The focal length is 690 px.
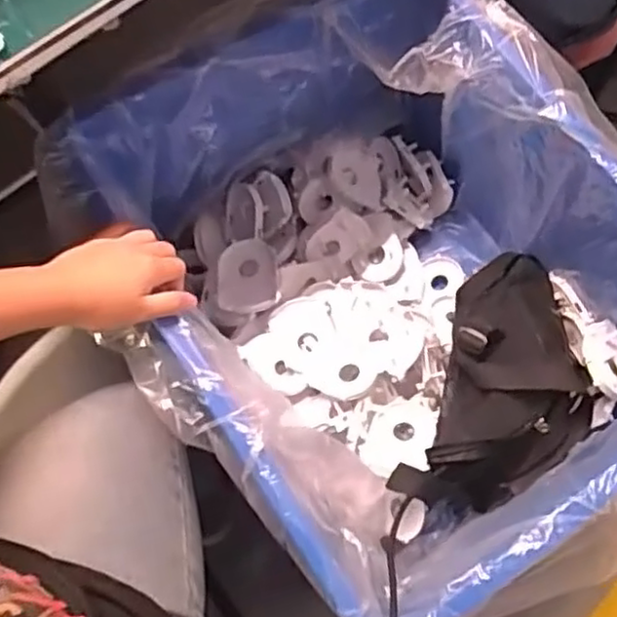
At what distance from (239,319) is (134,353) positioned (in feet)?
0.66

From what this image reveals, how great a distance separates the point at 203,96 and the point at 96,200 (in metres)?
0.14

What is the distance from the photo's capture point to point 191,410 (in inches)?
21.26

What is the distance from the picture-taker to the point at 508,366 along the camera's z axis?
26.25 inches

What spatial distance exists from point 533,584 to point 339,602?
202 mm

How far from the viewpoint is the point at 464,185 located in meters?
0.84

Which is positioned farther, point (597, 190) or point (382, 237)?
point (382, 237)

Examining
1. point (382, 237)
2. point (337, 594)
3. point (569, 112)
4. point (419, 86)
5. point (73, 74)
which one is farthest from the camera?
point (382, 237)

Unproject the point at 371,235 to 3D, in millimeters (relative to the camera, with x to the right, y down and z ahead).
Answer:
(80, -89, 833)

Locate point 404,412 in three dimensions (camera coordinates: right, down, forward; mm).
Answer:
(105, 111, 727)

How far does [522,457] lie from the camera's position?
669 millimetres

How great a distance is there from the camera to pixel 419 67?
2.176 feet

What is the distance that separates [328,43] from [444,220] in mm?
287

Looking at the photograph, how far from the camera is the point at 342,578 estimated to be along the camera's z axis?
1.628 ft

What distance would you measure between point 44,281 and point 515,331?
1.441ft

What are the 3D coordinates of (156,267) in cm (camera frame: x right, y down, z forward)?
(-11.8, -3.3, 57.4)

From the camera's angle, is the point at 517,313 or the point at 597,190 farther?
the point at 517,313

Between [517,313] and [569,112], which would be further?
[517,313]

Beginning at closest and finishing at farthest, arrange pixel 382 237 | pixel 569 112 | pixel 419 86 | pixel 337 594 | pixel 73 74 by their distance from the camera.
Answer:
pixel 337 594 → pixel 569 112 → pixel 419 86 → pixel 73 74 → pixel 382 237

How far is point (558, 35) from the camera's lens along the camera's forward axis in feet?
3.25

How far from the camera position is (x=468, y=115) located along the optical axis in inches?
28.52

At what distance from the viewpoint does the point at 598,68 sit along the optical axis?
3.370ft

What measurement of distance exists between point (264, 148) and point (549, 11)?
50.1 centimetres
